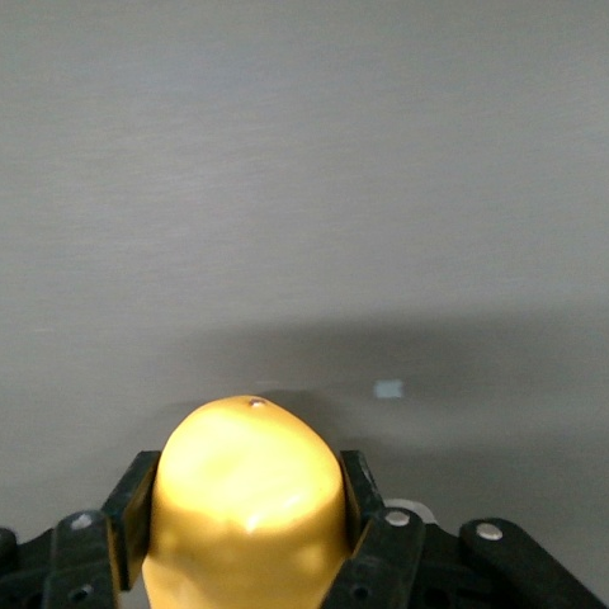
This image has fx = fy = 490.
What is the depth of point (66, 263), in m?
0.18
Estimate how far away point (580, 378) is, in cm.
17.8
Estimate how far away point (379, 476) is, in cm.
18.1
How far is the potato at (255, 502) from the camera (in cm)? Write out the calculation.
True span ≈ 5.4 cm
Opposite edges: (152, 502), (344, 502)
Apparent span = 344 - 152 = 192 px
Distance from the camera = focal length · true span / apparent span = 490 · 5.4 / 192 = 13.8 cm
